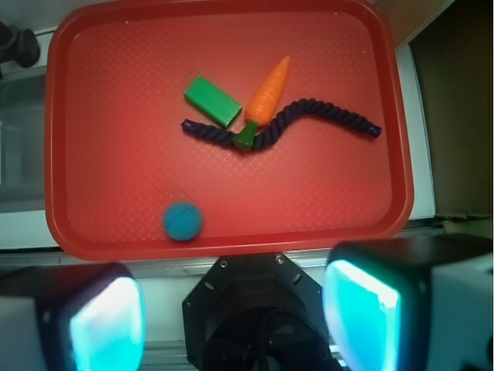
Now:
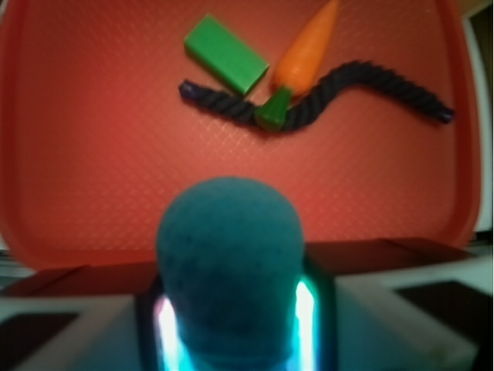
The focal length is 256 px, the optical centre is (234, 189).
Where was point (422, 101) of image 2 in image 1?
[356, 123]
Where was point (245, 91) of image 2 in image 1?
[226, 124]
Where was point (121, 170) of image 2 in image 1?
[142, 183]
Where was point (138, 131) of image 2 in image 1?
[154, 155]
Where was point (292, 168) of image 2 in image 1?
[263, 176]
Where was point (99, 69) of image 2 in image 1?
[125, 113]
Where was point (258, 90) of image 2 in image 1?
[236, 123]
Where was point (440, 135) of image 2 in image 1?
[374, 146]
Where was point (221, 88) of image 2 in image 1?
[211, 123]
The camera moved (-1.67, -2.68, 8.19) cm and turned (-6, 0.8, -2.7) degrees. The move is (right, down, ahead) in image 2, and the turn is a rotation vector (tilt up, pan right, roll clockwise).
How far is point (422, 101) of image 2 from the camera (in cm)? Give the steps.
Match in image 1: (356, 123)
Lens distortion: too large to triangulate
Estimated depth ≈ 20.4 cm
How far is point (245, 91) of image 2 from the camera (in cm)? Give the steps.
Match in image 1: (226, 124)
Lens distortion: small
Corrected for the turn = (226, 124) rotated by (6, -0.8, 2.7) degrees = (226, 94)
Disparity in x = 226 - 245 = -19 px
Pixels from centre = 226 - 234 = -8 px
Depth = (focal length × move right - pixels from centre × move ahead) / disparity = (256 × (-1.67) - (-8) × 8.19) / (-19) = (-427.52 - (-65.52)) / (-19) = -362 / (-19) = 19.1 cm
